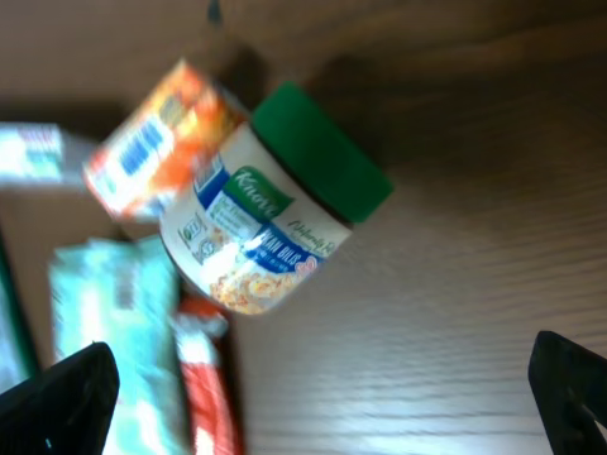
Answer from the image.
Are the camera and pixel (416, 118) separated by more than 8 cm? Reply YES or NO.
YES.
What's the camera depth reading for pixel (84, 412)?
Approx. 8.5 cm.
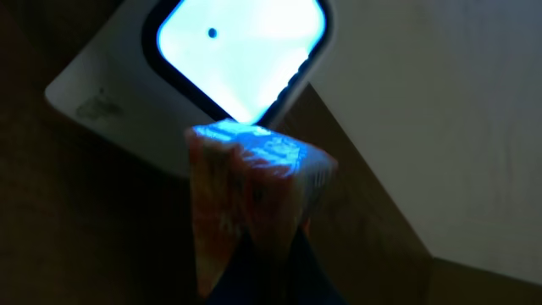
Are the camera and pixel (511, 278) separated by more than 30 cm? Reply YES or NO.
YES.
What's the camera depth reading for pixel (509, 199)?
Approx. 33.0 cm.
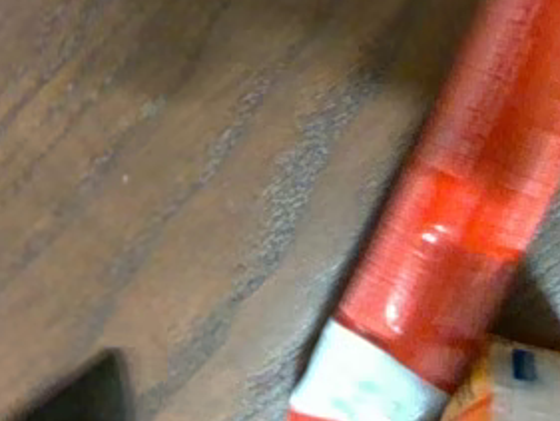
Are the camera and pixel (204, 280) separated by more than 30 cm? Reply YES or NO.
NO.
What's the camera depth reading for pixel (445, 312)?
Approx. 13.6 cm.
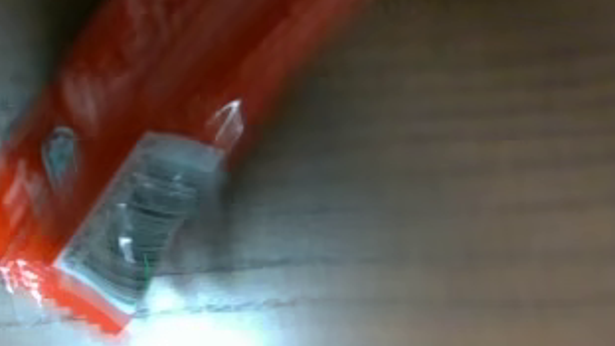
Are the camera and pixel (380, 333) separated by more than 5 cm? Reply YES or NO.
YES.
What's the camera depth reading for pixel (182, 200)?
Approx. 9.6 cm.
